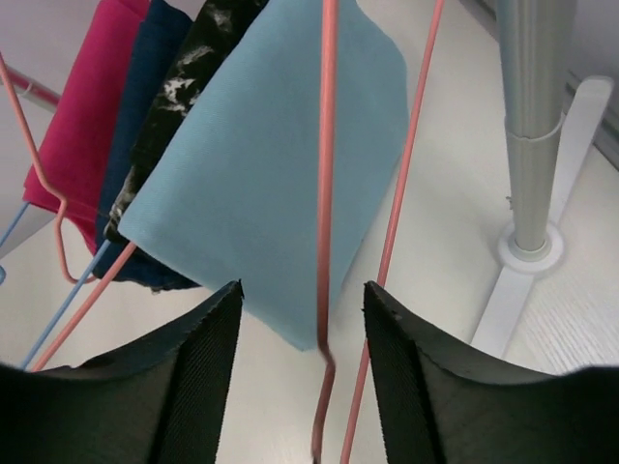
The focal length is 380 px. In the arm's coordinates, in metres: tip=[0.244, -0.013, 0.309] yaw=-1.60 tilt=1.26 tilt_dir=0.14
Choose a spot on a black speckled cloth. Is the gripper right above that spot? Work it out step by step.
Black speckled cloth: at (220, 26)
Going straight down, the gripper lands at: (428, 341)
Gap right in the image ≈ -0.083 m
Gap up in the image ≈ 0.206 m
Image right, in the arm's axes = (cos(yaw), sin(yaw)) = (cos(-1.60), sin(-1.60)) = (-0.029, -1.000)
Image up, in the arm's axes = (-sin(yaw), cos(yaw)) = (1.000, -0.029)
Move = gap right × image right + gap up × image up = -0.083 × (-0.029, -1.000) + 0.206 × (1.000, -0.029) = (0.208, 0.077) m
New position = tip + move = (0.244, -0.013) + (0.208, 0.077) = (0.452, 0.064) m
Length of the move = √(0.208² + 0.077²) = 0.222 m
Lined up (within 0.02 m)? 0.222 ≥ 0.02, so no
